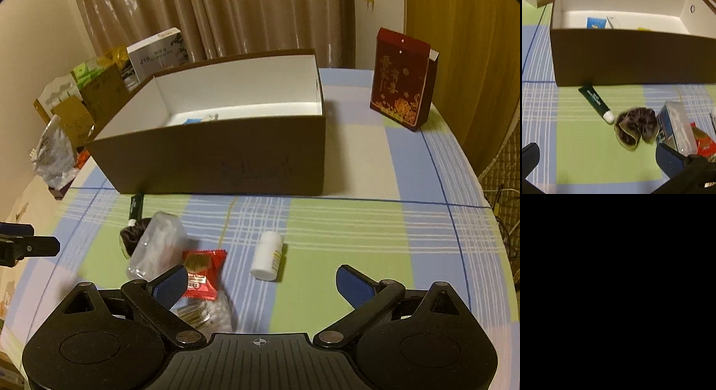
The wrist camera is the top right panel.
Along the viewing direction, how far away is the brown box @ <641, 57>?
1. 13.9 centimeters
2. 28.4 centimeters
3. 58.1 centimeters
2
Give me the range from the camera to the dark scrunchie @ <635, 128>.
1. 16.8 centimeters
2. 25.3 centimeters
2
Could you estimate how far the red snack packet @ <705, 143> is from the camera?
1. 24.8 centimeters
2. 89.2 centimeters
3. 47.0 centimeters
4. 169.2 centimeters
1
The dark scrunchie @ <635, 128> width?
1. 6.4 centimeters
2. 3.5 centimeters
1
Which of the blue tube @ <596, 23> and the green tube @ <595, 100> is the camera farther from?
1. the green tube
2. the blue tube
2
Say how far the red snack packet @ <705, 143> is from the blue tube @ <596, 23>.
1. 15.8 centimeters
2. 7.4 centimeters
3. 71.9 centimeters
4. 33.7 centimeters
4
